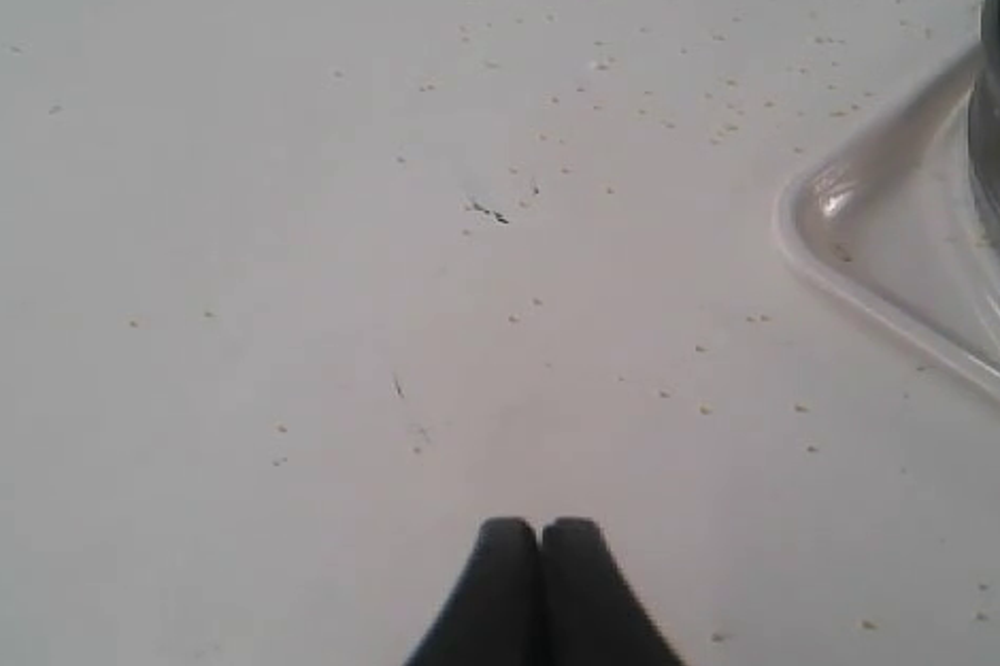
> Checking alignment with the tray at pixel (x=877, y=226): does the arm go left or right?
(A) right
(B) left
A
> Project the fingertip-to-tray at pixel (x=877, y=226) vector onto the approach axis: how long is it?
(A) 36.2 cm
(B) 19.5 cm
B
